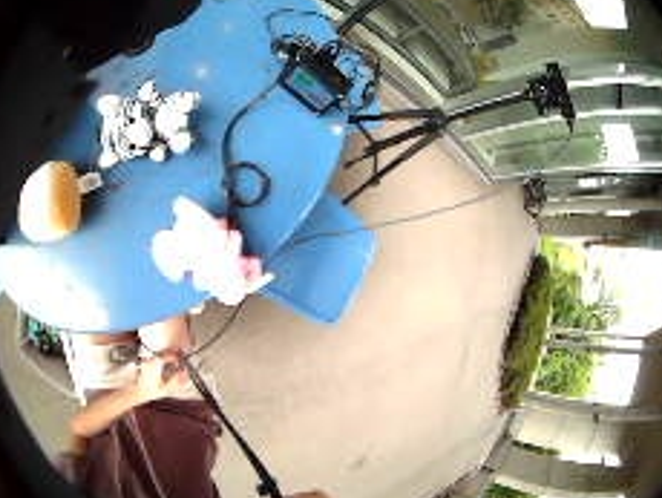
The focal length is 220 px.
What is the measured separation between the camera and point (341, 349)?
55.15 inches

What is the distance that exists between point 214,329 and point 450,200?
91.61 inches

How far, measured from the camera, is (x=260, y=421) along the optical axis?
3.661ft

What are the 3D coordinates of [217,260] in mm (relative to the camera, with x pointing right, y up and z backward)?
(-167, -18, -300)

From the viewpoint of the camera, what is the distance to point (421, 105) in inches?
61.62

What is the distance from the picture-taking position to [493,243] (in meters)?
2.690

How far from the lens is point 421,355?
6.046 ft

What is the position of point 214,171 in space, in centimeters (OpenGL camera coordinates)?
(-20.2, 13.1, -33.6)

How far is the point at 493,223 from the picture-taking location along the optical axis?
2.700 meters

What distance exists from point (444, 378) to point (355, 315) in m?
1.672

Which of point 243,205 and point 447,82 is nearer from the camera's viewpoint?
point 243,205

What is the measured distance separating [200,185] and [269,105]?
0.213 m

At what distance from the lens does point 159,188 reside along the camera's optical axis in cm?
28.8

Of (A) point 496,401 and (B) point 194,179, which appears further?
(A) point 496,401

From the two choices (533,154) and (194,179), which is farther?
(533,154)

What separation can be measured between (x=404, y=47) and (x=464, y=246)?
2.087 metres

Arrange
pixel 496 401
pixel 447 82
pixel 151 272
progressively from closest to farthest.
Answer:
pixel 151 272, pixel 447 82, pixel 496 401

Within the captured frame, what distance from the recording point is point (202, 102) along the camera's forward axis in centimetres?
30.7

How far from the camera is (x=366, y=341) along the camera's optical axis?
1.511 m

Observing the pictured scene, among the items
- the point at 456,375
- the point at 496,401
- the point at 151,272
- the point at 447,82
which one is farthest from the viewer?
the point at 496,401

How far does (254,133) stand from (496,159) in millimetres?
3161

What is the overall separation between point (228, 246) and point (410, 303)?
170.6 centimetres

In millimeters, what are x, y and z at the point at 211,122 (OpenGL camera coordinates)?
(-216, 222, -322)
